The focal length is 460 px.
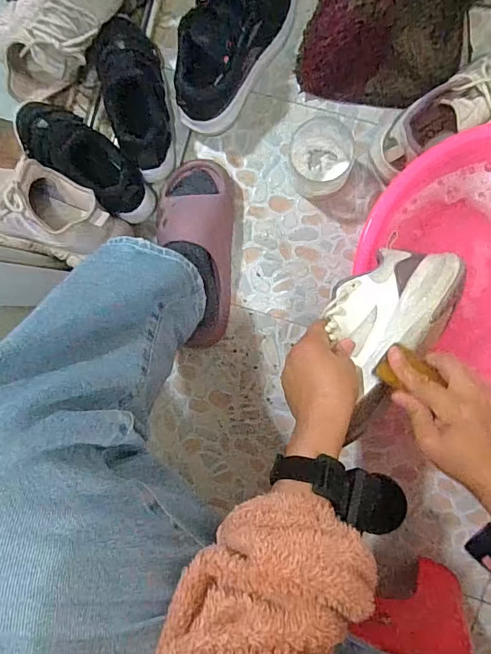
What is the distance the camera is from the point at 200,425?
2.261ft

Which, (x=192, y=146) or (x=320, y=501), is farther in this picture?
(x=192, y=146)

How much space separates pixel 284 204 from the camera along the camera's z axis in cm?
65.8

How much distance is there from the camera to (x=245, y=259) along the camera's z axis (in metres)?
0.67

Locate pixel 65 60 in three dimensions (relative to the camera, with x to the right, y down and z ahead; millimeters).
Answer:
(-232, -344, 589)

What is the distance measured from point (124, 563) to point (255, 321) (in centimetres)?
42.3

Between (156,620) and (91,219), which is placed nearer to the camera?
(156,620)

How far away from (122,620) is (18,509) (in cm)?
9.9

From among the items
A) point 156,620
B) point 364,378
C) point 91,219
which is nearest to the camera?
point 156,620

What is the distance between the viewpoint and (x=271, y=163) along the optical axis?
2.159 ft

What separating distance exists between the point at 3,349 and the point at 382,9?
547 mm

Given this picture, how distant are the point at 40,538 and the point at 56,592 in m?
0.03

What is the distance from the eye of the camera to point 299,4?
641mm

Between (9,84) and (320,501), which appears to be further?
(9,84)

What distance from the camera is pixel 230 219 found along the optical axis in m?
0.66

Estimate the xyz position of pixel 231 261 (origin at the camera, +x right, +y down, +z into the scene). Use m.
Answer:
(-0.020, -0.095, 0.668)

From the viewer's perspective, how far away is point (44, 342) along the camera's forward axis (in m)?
0.36

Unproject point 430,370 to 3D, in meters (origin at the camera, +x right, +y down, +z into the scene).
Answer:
(0.175, 0.041, 0.431)

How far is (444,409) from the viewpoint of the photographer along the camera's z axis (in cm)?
40.0

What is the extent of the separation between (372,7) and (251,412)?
21.22 inches

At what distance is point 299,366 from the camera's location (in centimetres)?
44.1

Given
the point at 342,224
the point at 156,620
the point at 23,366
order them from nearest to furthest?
the point at 156,620 < the point at 23,366 < the point at 342,224

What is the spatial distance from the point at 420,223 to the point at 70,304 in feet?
1.42
